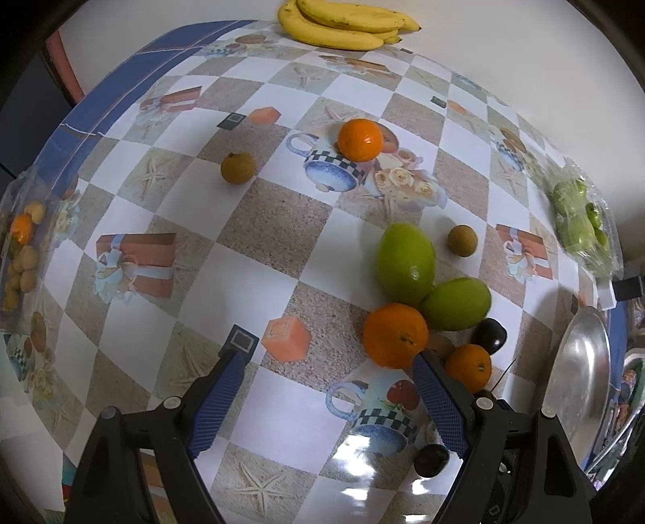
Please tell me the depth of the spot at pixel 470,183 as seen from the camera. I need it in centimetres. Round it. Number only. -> 20
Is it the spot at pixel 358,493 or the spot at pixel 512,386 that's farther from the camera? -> spot at pixel 512,386
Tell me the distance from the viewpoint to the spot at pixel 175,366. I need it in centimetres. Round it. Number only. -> 14
